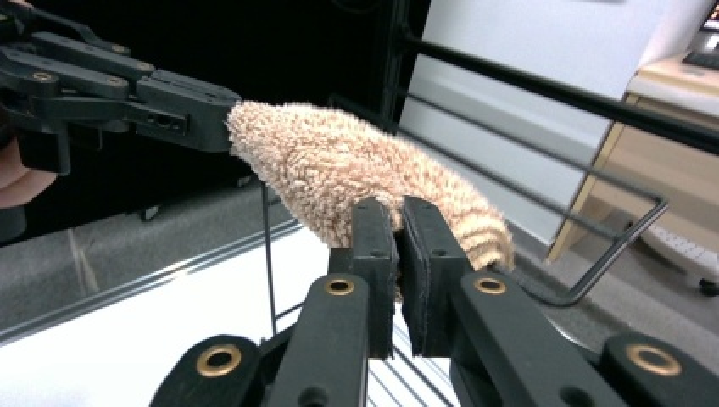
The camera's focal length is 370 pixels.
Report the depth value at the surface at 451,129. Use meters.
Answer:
Somewhere near 1.570 meters.
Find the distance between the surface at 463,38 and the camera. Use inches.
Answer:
The camera is 54.0 inches from the surface at 463,38.
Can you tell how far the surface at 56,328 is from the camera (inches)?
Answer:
Looks like 14.9 inches.
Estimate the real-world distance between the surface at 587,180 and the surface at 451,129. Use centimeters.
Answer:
It's about 55.6 centimeters.
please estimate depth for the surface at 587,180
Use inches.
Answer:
The depth is 48.5 inches.
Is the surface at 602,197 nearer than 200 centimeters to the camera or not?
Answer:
Yes
